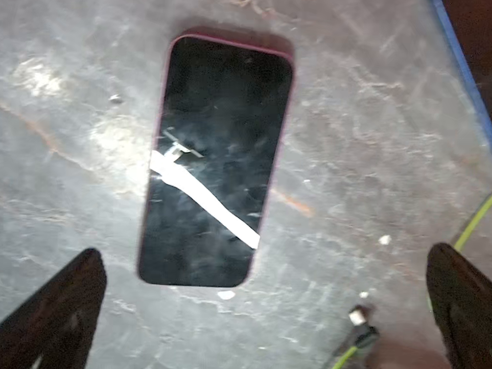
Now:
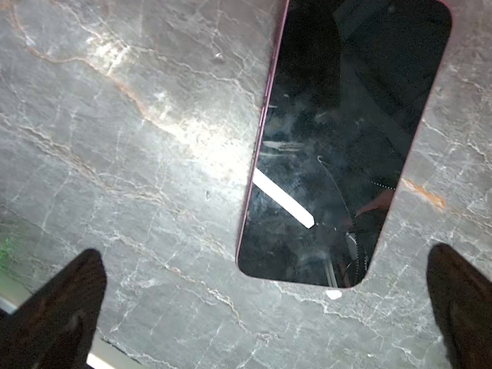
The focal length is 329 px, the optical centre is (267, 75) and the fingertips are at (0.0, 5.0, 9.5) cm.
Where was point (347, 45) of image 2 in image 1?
[217, 88]
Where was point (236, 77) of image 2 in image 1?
[132, 114]
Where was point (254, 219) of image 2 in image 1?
[150, 232]
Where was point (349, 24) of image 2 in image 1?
[217, 73]
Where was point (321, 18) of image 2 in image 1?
[195, 69]
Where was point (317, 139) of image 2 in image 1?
[198, 162]
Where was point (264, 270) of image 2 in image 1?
[161, 276]
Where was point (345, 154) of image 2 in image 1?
[222, 174]
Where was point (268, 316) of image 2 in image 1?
[169, 320]
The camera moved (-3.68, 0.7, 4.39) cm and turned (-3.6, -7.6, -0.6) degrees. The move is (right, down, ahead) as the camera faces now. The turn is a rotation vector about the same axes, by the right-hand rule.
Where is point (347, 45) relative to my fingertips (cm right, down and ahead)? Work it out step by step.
Match in image 1: (217, 88)
Lens distortion: small
Corrected for the turn = (217, 88) rotated by (3.6, 7.6, 0.6) degrees = (261, 67)
Shift in x = 261 − 347 = -86 px
Pixels from centre = 261 − 267 = -6 px
Depth = (focal length × move right − pixels from centre × move ahead) ÷ shift = (329 × (-3.68) − (-6) × 4.39) ÷ (-86) = (-1210.72 − (-26.34)) ÷ (-86) = -1184.38 ÷ (-86) = 13.8 cm
Right of the camera = (x − centre x) × depth ÷ focal length = (347 − 267) × 13.8 ÷ 329 = 3.4 cm
Down from the camera = (y − centre y) × depth ÷ focal length = (45 − 75) × 13.8 ÷ 329 = -1.3 cm
Offset = (right, down, depth) − fingertips = (3.4, -1.3, 13.8) − (0.0, 5.0, 9.5) = (3.4, -6.3, 4.3) cm
Between the fingers? no
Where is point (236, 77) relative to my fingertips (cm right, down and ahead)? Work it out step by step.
Match in image 1: (132, 114)
Lens distortion: small
Corrected for the turn = (132, 114) rotated by (3.6, 7.6, 0.6) degrees = (181, 91)
Shift in x = 181 − 236 = -55 px
Pixels from centre = 181 − 267 = -86 px
Depth = (focal length × move right − pixels from centre × move ahead) ÷ shift = (329 × (-3.68) − (-86) × 4.39) ÷ (-55) = (-1210.72 − (-377.54)) ÷ (-55) = -833.18 ÷ (-55) = 15.1 cm
Right of the camera = (x − centre x) × depth ÷ focal length = (236 − 267) × 15.1 ÷ 329 = -1.4 cm
Down from the camera = (y − centre y) × depth ÷ focal length = (77 − 75) × 15.1 ÷ 329 = 0.1 cm
Offset = (right, down, depth) − fingertips = (-1.4, 0.1, 15.1) − (0.0, 5.0, 9.5) = (-1.4, -4.9, 5.6) cm
Between the fingers? no
